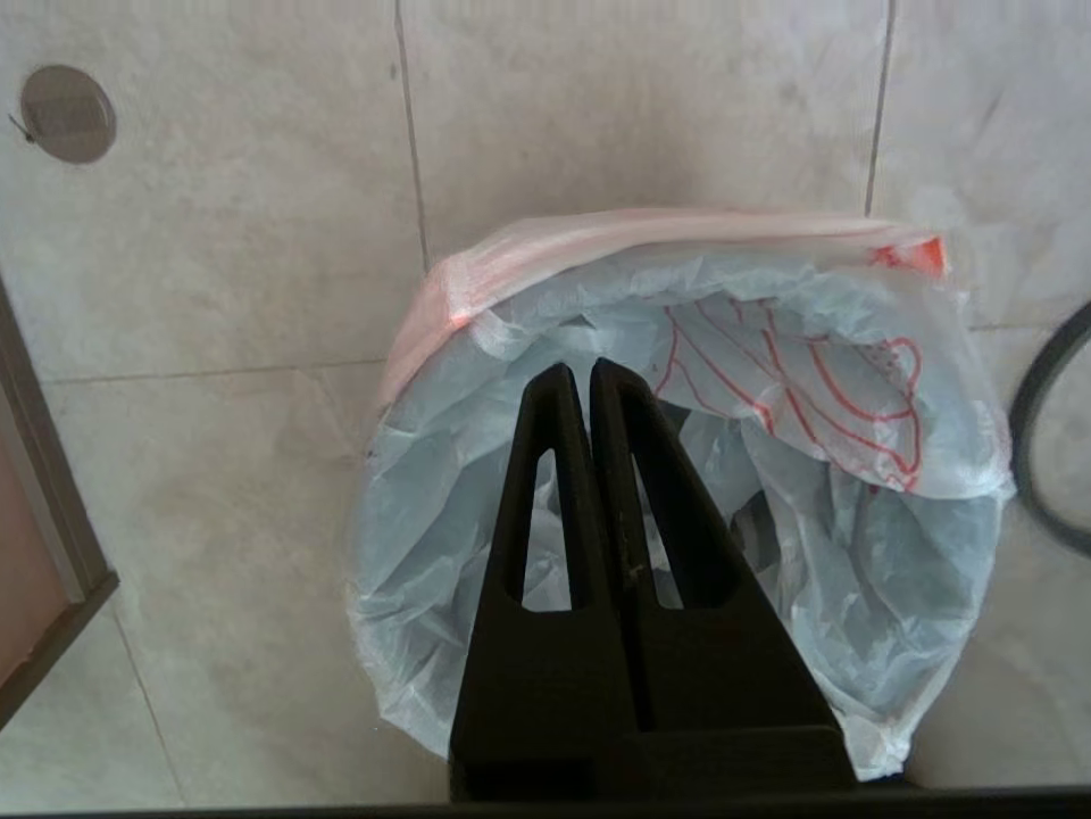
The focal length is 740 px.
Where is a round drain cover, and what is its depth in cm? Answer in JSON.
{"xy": [71, 123], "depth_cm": 48.3}
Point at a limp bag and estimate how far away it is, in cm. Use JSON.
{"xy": [782, 316], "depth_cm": 26.8}
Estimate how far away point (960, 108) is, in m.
0.469
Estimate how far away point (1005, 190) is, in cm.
48.9
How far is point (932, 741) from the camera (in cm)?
69.9
